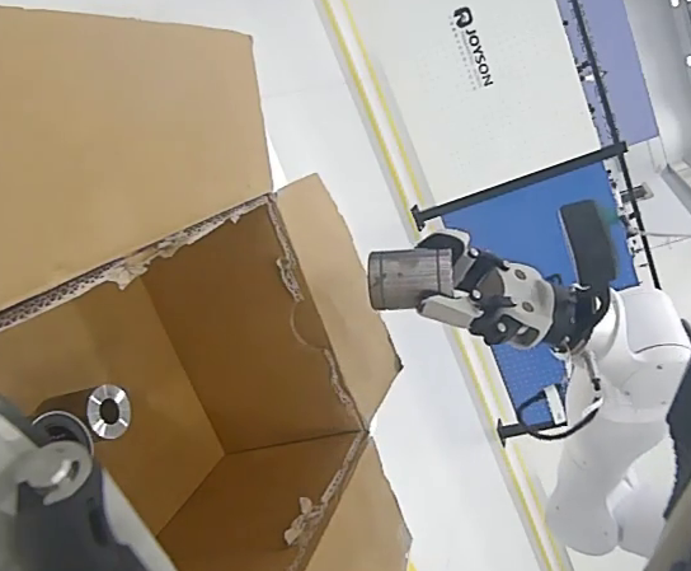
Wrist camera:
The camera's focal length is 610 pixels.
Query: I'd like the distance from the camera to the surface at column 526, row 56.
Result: roughly 278.7 cm
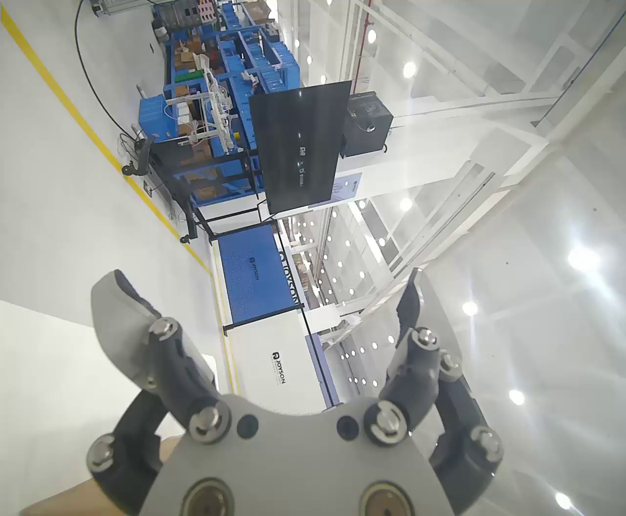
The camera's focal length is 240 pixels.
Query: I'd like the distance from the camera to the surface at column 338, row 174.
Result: roughly 308.3 cm
